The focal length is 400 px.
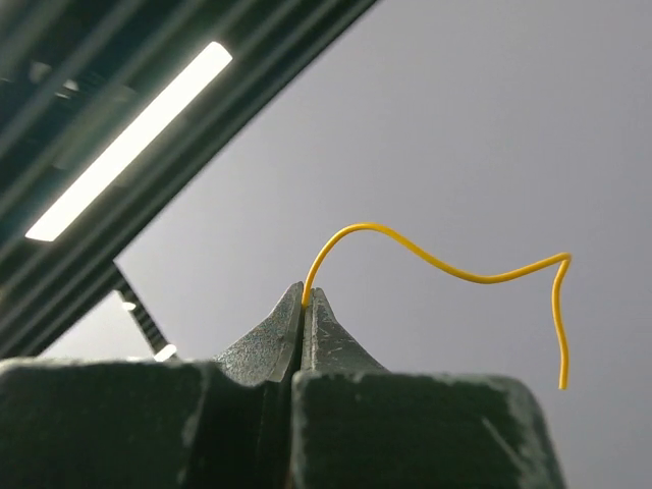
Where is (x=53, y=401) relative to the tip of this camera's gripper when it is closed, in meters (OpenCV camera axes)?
(-0.016, -0.005, -0.117)

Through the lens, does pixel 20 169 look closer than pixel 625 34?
No

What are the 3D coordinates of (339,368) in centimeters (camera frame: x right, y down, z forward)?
(0.3, 2.3, 7.6)

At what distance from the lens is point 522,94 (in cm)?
62.6

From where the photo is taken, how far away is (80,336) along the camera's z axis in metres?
1.006

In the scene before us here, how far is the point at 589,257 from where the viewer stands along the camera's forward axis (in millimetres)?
572

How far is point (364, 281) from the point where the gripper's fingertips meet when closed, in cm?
52.6

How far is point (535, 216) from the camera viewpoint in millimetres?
600

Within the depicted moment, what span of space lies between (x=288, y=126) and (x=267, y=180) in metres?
0.109

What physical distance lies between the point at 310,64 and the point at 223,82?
1.429 feet

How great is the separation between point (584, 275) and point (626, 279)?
0.169 ft

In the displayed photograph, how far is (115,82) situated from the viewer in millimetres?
1465

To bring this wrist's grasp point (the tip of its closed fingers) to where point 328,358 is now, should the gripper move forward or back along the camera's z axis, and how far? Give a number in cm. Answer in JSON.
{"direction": "back", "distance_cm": 6.8}

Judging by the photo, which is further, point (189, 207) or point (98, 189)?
point (98, 189)

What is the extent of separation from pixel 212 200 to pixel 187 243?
0.099 m

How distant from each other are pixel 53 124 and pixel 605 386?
1863mm

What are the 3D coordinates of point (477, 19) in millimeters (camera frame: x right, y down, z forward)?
(256, -382, 663)

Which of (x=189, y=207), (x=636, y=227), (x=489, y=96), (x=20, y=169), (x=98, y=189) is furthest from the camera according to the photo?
(x=98, y=189)

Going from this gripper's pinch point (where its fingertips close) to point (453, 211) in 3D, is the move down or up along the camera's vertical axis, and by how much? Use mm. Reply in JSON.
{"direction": "up", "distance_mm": 75}

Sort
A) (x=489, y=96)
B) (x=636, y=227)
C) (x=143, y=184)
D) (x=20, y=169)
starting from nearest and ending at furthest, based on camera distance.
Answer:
(x=636, y=227)
(x=489, y=96)
(x=20, y=169)
(x=143, y=184)

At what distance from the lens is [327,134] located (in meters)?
0.720

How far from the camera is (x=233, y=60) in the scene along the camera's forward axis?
1.680m

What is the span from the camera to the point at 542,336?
0.579 meters

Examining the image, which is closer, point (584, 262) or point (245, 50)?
point (584, 262)

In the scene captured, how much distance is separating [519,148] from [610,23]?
0.747ft

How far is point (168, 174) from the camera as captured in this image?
200.8 cm

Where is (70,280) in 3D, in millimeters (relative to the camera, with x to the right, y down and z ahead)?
(-1367, 181, 2127)
